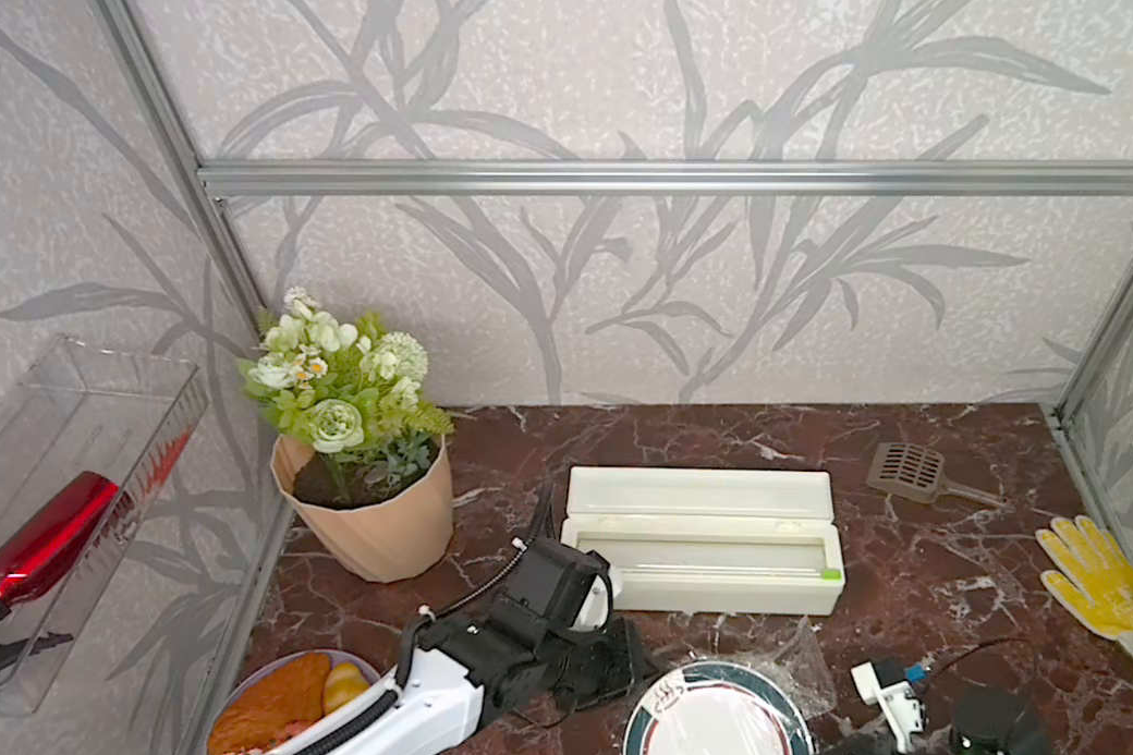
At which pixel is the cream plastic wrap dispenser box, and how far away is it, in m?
(696, 540), 0.972 m
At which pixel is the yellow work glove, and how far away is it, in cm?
(1101, 589), 102.4 cm
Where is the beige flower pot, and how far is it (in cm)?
(401, 536), 93.3 cm
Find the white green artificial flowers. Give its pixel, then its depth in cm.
(342, 394), 85.4 cm
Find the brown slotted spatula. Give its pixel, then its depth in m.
(915, 473), 1.122 m
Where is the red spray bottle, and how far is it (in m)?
(70, 523), 0.654 m
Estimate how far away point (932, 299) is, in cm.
113.4
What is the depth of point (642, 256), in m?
1.075
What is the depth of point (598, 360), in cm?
120.8
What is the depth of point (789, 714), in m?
0.765
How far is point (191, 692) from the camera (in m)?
0.982
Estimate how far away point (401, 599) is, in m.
1.025
